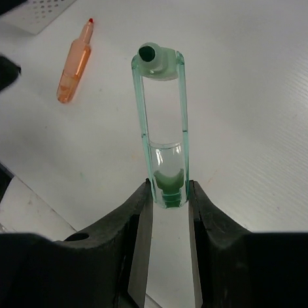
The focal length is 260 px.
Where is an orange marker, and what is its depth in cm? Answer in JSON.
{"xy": [74, 62], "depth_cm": 33.8}
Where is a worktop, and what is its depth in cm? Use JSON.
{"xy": [284, 92], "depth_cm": 26.8}
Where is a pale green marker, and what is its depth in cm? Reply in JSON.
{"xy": [169, 182], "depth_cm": 14.7}
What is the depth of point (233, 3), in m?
0.28
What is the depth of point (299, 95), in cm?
26.3
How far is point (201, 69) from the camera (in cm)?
29.5
